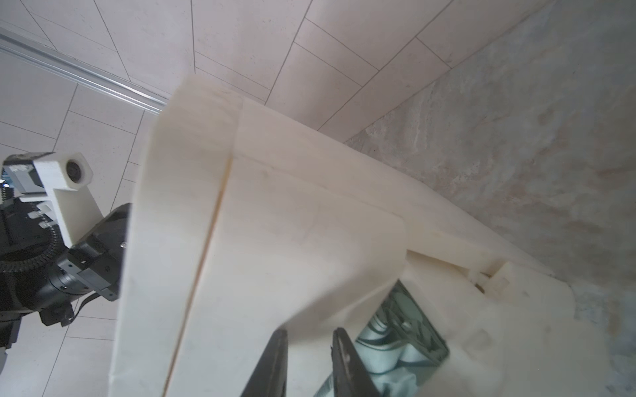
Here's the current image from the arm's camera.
Prompt: Is the distance from the camera to point x=294, y=314 greater than the distance to point x=429, y=49? Return a boolean.
Response: false

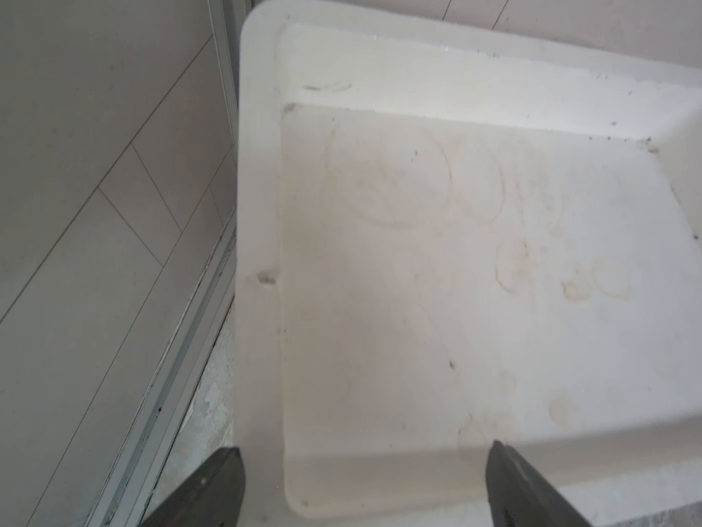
Prompt: Is the distance from the camera to point x=152, y=484 greater than the distance to point x=609, y=306? Return a boolean.
Response: true

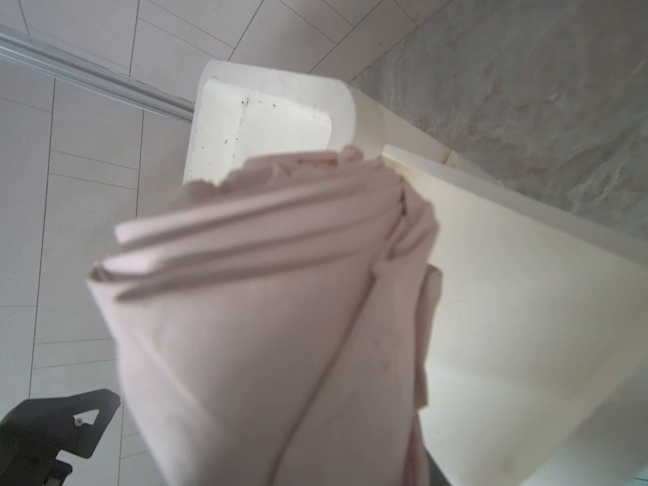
Prompt: Is the distance from the camera to point x=218, y=163 greater than the distance to point x=328, y=26? Return a boolean.
Response: false

